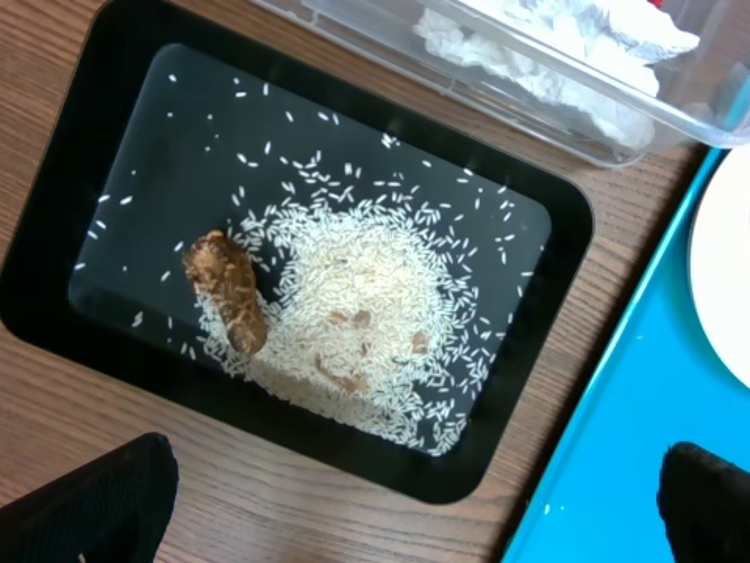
From the tips of the fingers, how far forward along the approach axis is the rice? (Unit: centimeters)
=> 18.5 centimeters
Suppose you drive the end effector forward by 10 centimeters. Would you still come up short of the scrap? (yes/no)
=> yes
Left or right of the gripper: the rice?
=> left
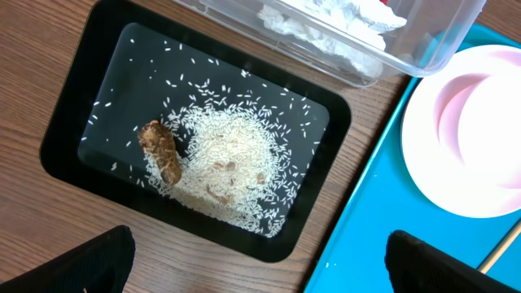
From the tips of the fingers, how far forward along the approach axis is the shallow black tray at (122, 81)? (Unit: centimeters)
=> 21.7 centimeters
Left or right of the gripper: the shallow black tray?
=> left
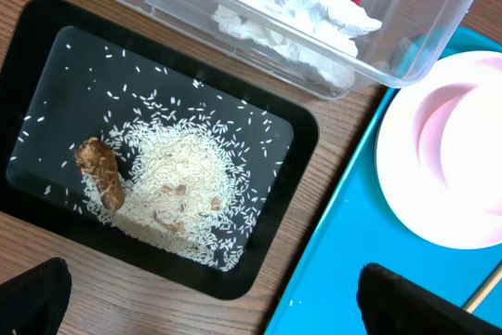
From the tips of the fingers, how far forward along the approach axis is the brown scrap? (Unit: centimeters)
=> 16.7 centimeters
Left or right of the gripper: the black tray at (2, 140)?
=> left
